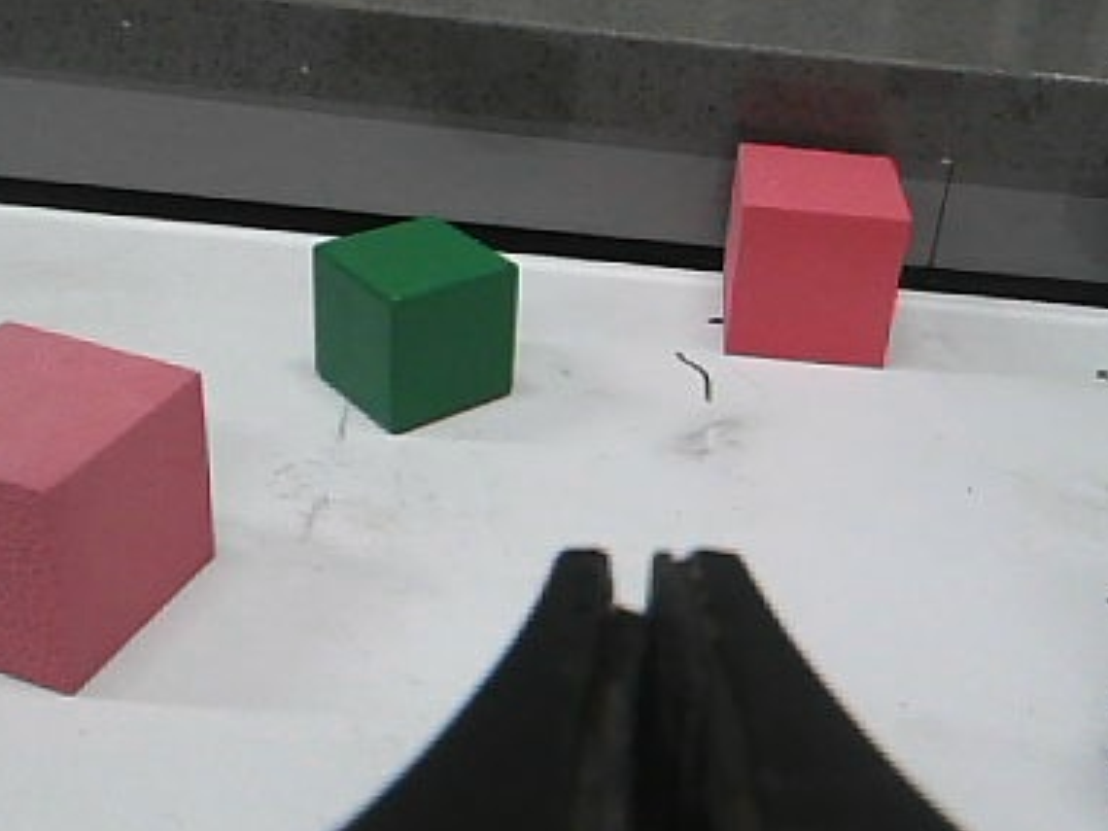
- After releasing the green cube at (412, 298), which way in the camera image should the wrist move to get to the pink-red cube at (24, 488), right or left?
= left
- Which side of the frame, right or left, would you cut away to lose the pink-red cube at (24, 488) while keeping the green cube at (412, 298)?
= left
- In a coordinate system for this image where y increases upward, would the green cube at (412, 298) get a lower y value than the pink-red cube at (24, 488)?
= no
